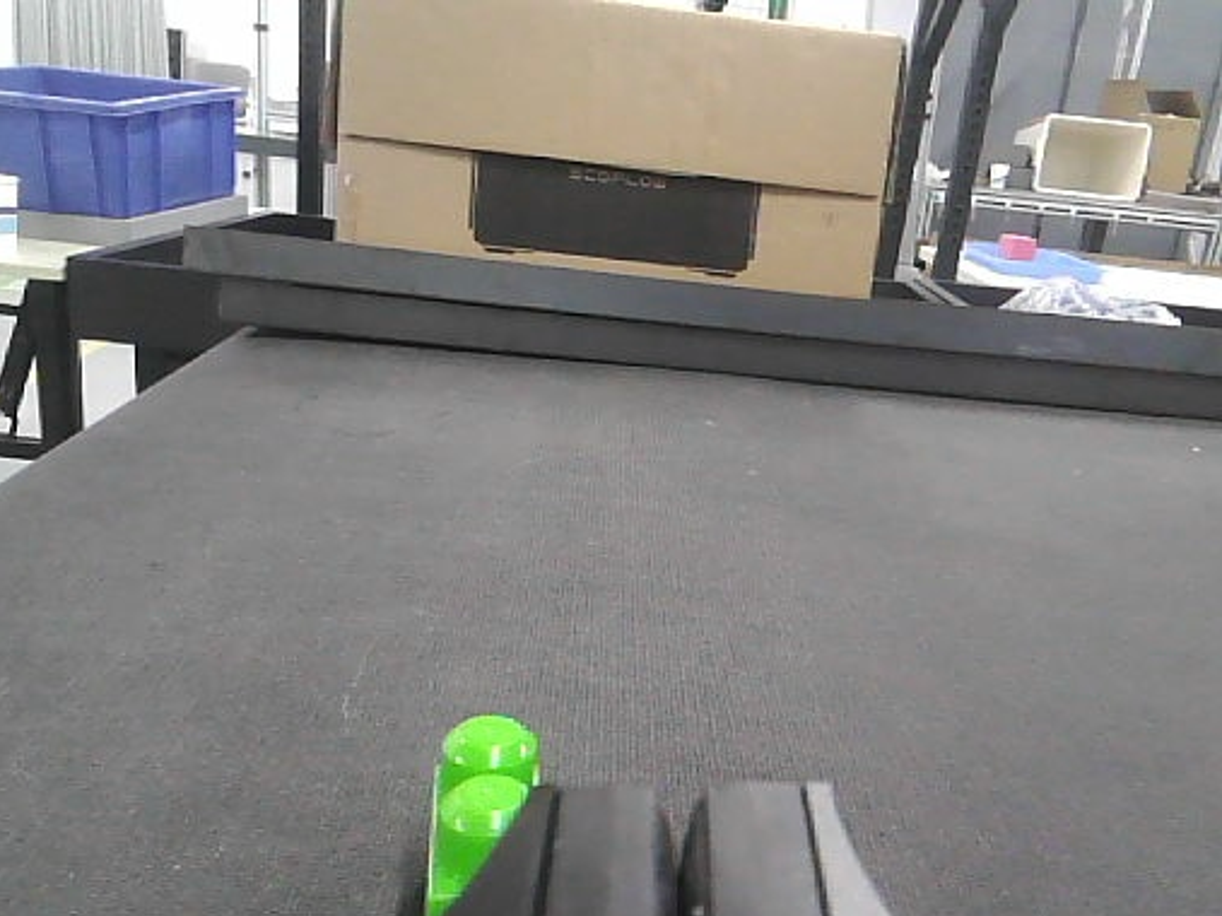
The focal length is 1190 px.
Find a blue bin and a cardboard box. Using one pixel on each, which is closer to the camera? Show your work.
Blue bin: at (71, 138), depth ≈ 147.5 cm
Cardboard box: at (613, 145), depth ≈ 98.4 cm
Depths: 98.4 < 147.5
Closer: cardboard box
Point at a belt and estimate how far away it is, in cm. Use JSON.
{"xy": [876, 601], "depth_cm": 60.0}
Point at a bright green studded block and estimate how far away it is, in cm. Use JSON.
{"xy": [476, 808], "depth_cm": 31.7}
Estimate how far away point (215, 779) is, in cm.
40.0
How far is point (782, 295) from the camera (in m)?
1.000
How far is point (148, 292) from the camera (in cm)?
134.5
